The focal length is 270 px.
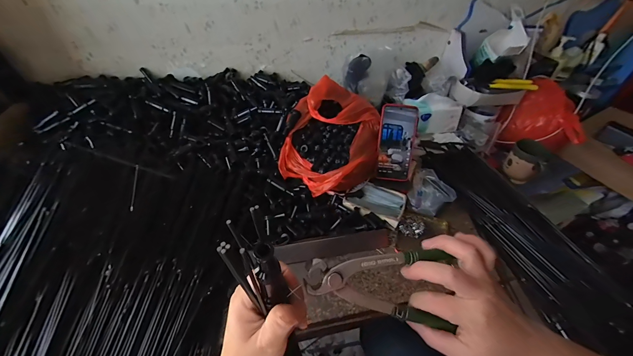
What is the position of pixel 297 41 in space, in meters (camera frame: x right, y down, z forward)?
(-0.056, -0.393, 0.791)

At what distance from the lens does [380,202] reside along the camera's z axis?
0.626m

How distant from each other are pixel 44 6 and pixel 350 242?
0.840 metres

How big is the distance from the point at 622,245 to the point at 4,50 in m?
1.942

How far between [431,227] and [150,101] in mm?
738

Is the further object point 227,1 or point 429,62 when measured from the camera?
point 429,62

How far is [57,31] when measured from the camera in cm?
63.9

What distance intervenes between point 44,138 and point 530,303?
1.038 metres

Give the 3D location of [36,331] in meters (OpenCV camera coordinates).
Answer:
(-0.365, 0.200, 0.359)

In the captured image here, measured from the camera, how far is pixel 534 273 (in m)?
0.508

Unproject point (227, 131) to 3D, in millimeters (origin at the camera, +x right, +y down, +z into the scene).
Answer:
(-224, -116, 691)

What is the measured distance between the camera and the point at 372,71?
78.6 cm

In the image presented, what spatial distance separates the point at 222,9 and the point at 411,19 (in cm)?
54.0

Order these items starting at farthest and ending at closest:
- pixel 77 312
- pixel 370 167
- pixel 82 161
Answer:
pixel 370 167, pixel 82 161, pixel 77 312

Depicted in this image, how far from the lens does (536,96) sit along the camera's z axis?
829mm

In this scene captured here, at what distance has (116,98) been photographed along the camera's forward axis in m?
0.660

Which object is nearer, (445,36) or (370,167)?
(370,167)

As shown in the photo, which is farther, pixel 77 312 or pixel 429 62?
pixel 429 62

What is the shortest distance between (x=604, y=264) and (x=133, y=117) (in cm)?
166.3

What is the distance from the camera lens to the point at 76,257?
420 millimetres

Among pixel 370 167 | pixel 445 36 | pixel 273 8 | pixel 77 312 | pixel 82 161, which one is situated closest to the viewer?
pixel 77 312

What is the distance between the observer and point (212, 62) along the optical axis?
77.0cm

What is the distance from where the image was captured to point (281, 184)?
1.954ft
